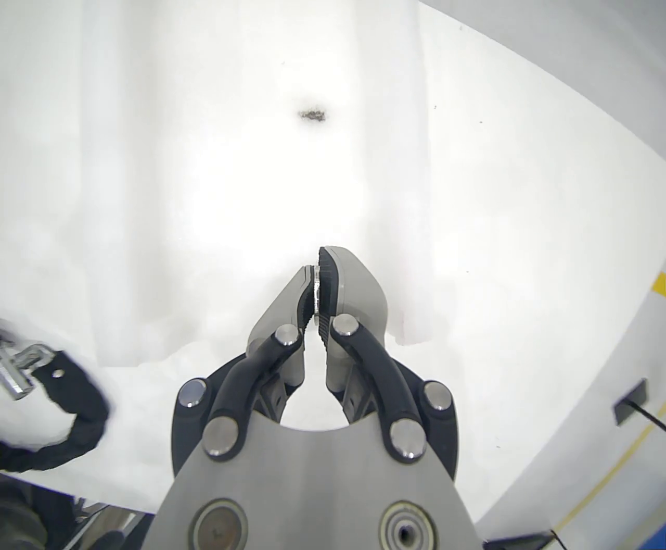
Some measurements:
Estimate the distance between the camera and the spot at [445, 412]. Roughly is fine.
~7 cm
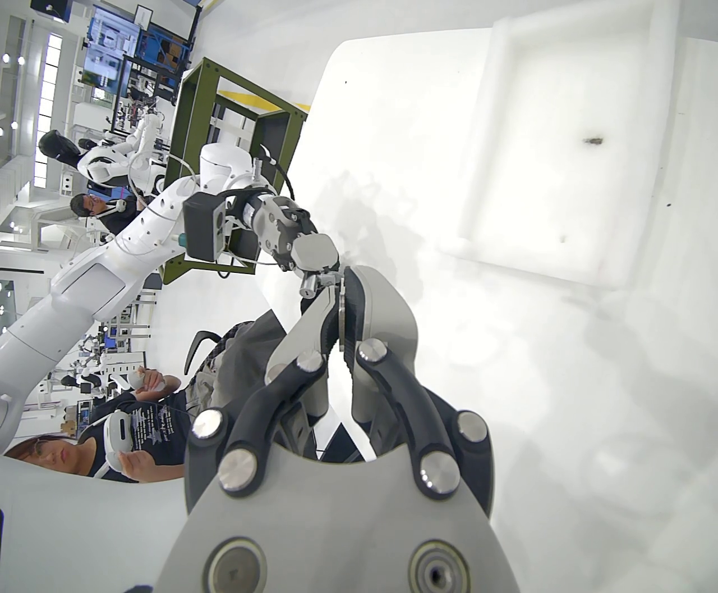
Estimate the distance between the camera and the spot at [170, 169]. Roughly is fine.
~106 cm
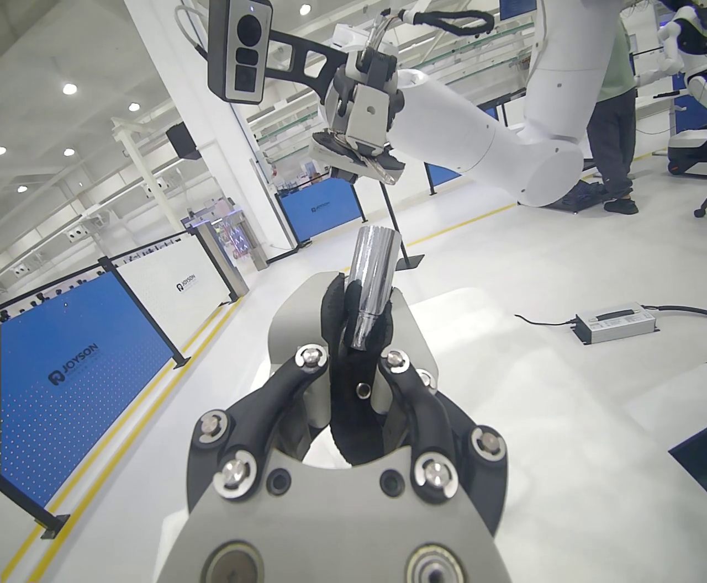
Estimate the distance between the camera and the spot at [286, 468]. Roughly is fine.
~6 cm
